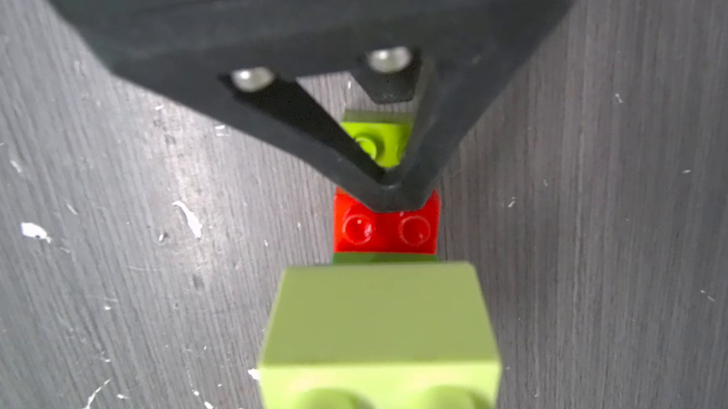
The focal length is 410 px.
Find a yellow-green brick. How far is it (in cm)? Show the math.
Pixel: (379, 355)
Opposite edges: (261, 392), (497, 392)
Size in pixels = 497 − 261 = 236 px
Real size ≈ 3.5 cm
Depth = focal length × real size / size in pixels = 410 × 3.5 / 236 = 6.1 cm
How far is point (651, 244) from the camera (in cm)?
17.0
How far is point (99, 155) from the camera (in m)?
0.152
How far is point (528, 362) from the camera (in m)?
0.186
